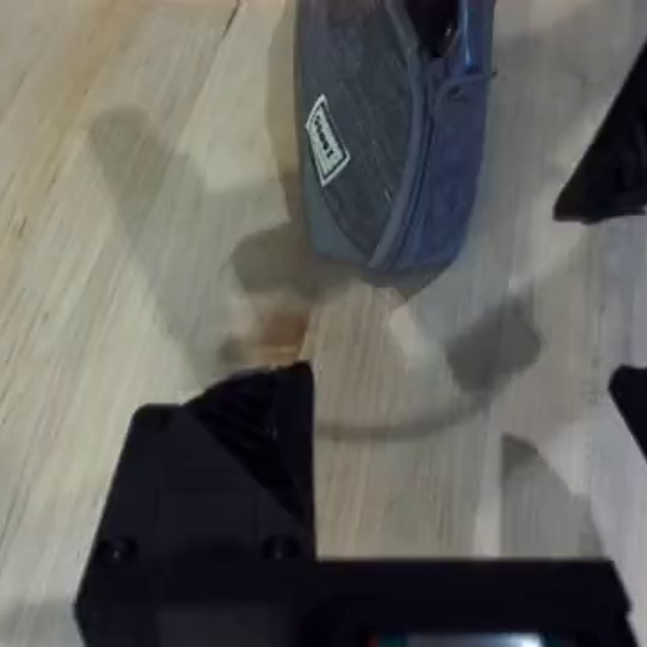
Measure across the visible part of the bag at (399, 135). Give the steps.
Actual span ≈ 8.0 cm
Endpoints: (306, 135), (482, 135)
Apparent span = 482 − 306 = 176 px
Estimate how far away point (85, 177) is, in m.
0.331
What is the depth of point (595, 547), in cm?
28.0
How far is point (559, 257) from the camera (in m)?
0.338
